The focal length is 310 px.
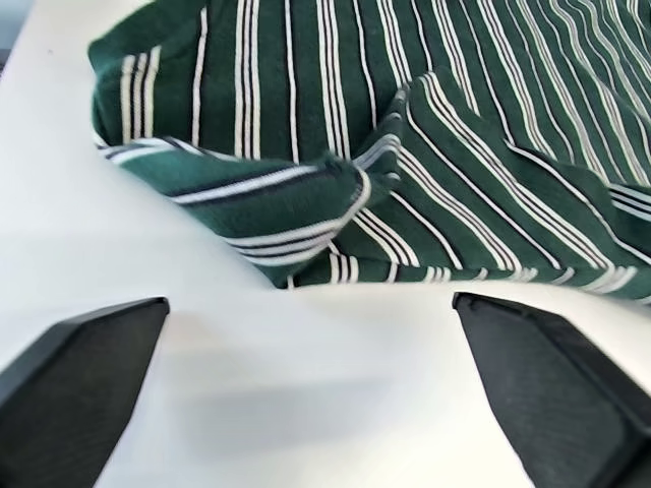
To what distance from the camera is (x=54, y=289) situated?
0.093 meters

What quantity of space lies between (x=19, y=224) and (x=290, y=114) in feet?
0.331

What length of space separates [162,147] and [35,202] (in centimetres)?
5.0

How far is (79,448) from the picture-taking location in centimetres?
6.0

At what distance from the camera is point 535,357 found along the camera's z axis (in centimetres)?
6.5

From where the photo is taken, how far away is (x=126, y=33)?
11.6cm

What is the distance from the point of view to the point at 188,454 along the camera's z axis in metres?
0.088

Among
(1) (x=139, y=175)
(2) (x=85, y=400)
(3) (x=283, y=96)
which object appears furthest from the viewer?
(3) (x=283, y=96)

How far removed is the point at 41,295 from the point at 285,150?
9.3cm

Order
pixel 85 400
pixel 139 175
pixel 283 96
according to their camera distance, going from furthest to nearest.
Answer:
pixel 283 96, pixel 139 175, pixel 85 400

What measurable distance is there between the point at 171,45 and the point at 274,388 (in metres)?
0.135

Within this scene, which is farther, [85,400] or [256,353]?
[256,353]

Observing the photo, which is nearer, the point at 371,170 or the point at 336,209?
the point at 336,209

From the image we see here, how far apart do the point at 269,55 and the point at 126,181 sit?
0.081 m

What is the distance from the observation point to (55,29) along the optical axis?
0.118 metres

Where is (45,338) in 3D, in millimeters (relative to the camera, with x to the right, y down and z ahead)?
(-54, 14, 60)

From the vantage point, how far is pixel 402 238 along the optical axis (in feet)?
0.401

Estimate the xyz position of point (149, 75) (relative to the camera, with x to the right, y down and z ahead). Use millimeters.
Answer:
(-63, -70, 113)

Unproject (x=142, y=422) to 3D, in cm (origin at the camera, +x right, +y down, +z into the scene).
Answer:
(-5.1, 4.4, 8.9)

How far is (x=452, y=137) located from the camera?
14.6 cm

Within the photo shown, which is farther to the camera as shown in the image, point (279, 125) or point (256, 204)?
point (279, 125)

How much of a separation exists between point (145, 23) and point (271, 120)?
60mm

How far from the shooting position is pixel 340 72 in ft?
0.466
